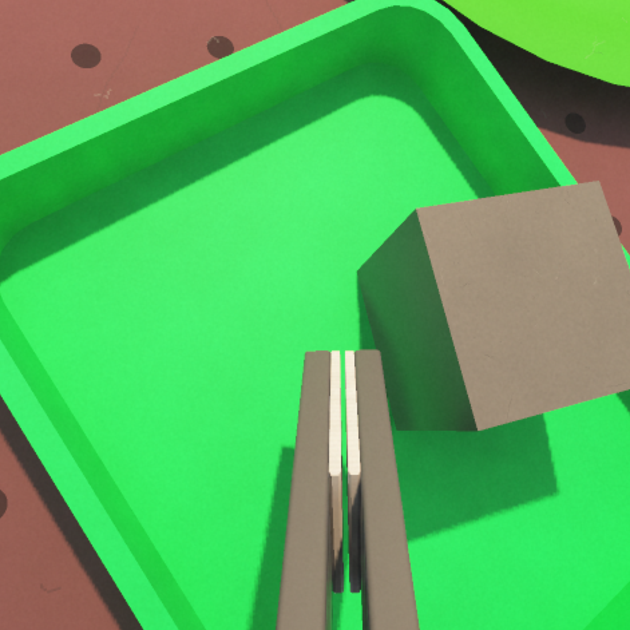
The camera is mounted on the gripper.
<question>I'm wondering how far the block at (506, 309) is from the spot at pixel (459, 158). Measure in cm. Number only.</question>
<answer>6.8</answer>
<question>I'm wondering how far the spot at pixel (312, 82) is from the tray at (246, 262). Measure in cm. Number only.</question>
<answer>5.3</answer>
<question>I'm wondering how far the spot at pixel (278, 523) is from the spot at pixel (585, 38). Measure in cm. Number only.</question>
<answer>15.6</answer>
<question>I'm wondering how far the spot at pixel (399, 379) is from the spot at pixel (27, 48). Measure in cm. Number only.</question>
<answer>12.2</answer>
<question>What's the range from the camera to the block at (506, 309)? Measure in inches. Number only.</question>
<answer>3.8</answer>
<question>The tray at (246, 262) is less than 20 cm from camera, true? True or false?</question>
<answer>True.</answer>
